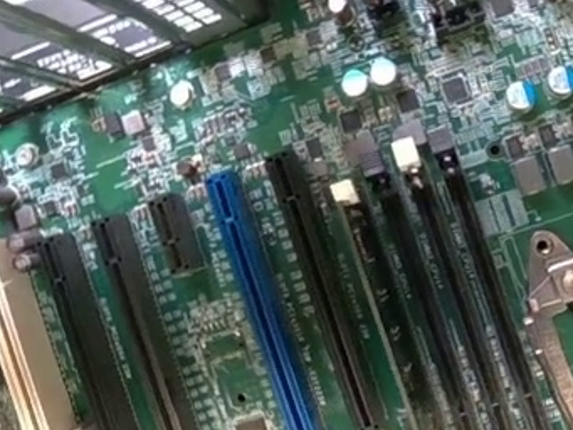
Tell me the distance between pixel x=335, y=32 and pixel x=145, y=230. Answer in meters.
0.09 m

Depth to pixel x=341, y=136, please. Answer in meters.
0.21 m

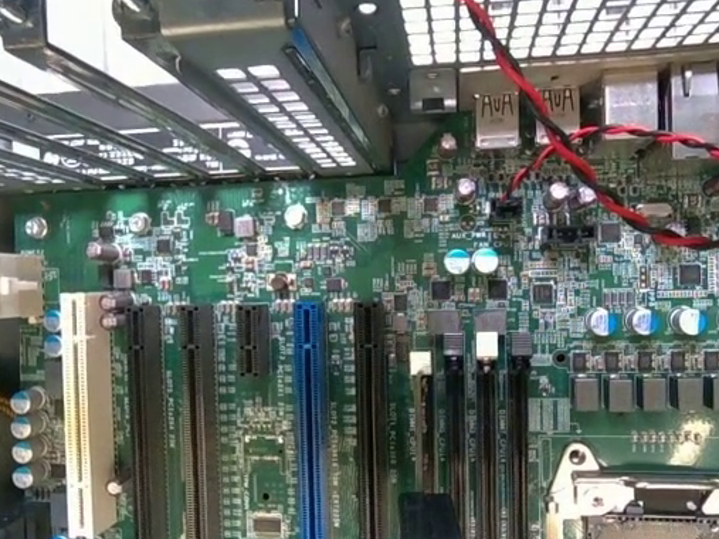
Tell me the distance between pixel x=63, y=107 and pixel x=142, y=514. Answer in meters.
0.14 m

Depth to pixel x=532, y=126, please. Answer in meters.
0.18 m

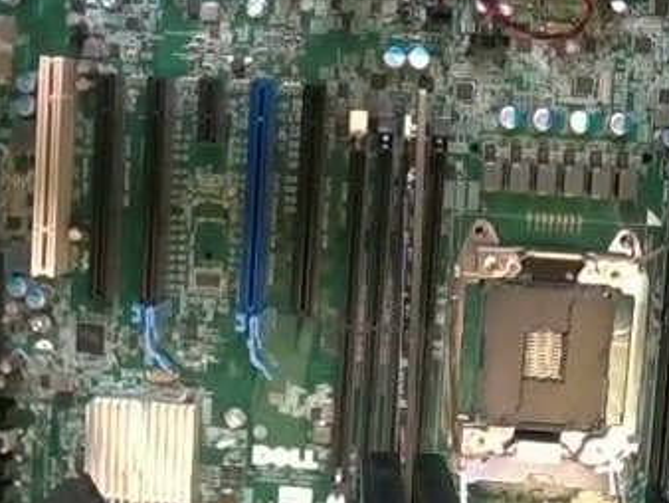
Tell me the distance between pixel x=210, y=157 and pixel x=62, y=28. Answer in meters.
0.08 m

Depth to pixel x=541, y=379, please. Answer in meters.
0.31 m

